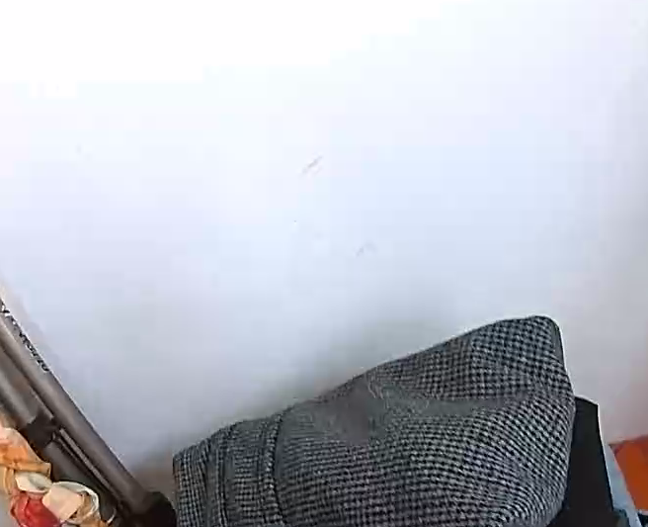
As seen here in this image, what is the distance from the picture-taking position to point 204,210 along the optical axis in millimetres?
330

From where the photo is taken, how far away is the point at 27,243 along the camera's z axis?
1.161 ft

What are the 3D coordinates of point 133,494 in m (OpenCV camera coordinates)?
(-0.134, 0.151, 0.380)

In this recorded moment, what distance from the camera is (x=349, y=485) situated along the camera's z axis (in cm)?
19.1

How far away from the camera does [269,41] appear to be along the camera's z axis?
0.287 meters

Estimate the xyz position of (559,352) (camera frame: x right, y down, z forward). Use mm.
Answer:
(92, 33, 225)

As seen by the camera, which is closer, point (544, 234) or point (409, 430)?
point (409, 430)

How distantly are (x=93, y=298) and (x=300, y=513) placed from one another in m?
0.219

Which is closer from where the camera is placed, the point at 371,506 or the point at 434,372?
the point at 371,506

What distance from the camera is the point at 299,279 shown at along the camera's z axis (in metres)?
0.340

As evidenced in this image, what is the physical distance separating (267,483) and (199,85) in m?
0.197

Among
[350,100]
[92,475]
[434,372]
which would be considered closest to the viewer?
[434,372]

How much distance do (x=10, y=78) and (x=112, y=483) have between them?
10.41 inches

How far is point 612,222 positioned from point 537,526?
19.7 centimetres

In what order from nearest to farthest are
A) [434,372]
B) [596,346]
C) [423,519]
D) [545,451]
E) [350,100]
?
1. [423,519]
2. [545,451]
3. [434,372]
4. [350,100]
5. [596,346]

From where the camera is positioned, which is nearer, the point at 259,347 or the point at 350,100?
the point at 350,100

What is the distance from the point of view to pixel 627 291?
314 mm

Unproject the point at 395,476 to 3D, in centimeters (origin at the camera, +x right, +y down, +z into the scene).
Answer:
(2.2, 6.5, 17.8)

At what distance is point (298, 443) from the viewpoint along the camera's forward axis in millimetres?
236

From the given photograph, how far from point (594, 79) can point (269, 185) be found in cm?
17.3

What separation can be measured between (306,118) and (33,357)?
0.217 metres

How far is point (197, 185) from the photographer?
325 mm

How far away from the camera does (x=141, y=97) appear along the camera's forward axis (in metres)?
0.307
